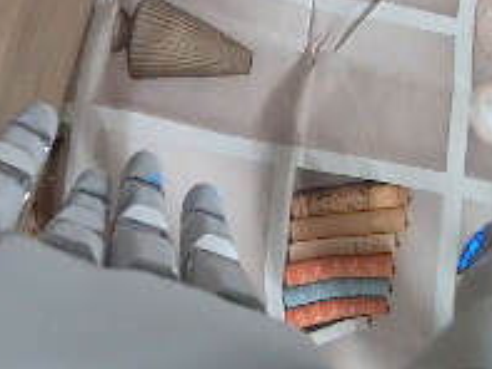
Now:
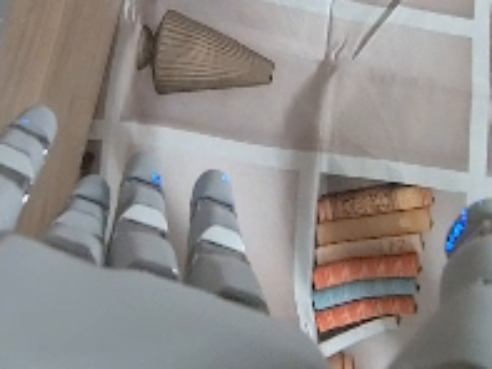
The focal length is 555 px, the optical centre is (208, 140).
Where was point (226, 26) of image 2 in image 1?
[205, 12]
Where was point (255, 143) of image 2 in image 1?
[231, 134]
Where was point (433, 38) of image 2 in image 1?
[416, 35]
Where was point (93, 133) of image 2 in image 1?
[64, 116]
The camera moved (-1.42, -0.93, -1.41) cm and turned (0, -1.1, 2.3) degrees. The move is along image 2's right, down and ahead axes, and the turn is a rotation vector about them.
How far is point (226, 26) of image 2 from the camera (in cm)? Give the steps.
Same point in image 1: (205, 12)
Lens distortion: small, but non-square pixels can throw off triangulation
Estimated depth ≈ 54.1 cm
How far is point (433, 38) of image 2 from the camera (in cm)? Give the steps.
Same point in image 1: (416, 35)
Lens distortion: small, but non-square pixels can throw off triangulation
Estimated depth ≈ 55.4 cm
